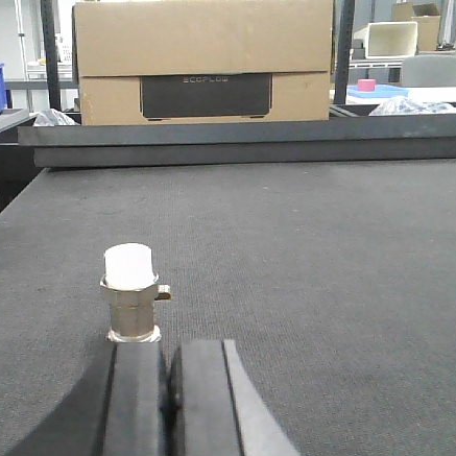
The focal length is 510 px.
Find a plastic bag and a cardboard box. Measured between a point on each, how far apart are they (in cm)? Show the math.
Plastic bag: pixel (399, 104), depth: about 170.2 cm
Cardboard box: pixel (182, 62), depth: about 93.0 cm
Gap in the image plane: about 75.3 cm
Depth gap = 170.2 - 93.0 = 77.2 cm
Total distance = sqrt(gap in the image plane^2 + depth gap^2) = sqrt(75.3^2 + 77.2^2) = 107.8 cm
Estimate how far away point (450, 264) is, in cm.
53.7
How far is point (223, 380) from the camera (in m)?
0.09
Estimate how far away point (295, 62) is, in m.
0.93
